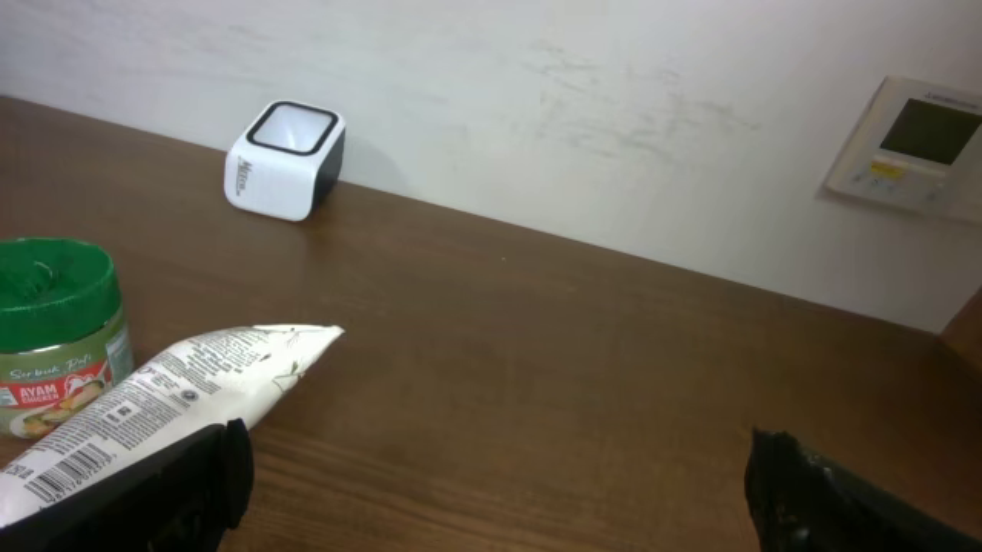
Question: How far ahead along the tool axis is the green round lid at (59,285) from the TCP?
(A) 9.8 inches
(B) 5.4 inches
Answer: B

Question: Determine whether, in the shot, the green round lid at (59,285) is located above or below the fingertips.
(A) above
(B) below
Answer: A

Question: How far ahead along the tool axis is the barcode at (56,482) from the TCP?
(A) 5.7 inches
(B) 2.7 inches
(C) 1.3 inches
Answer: B

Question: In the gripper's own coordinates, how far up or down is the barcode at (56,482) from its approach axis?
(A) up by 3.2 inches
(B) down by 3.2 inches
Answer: B

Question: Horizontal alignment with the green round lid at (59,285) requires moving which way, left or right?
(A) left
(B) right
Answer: A

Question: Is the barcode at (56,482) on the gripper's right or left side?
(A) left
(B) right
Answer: A

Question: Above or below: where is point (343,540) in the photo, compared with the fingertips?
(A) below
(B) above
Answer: A

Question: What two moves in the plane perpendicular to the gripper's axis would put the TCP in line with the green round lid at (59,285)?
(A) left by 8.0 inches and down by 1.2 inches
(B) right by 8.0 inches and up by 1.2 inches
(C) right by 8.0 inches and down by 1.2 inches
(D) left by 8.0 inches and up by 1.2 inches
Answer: A

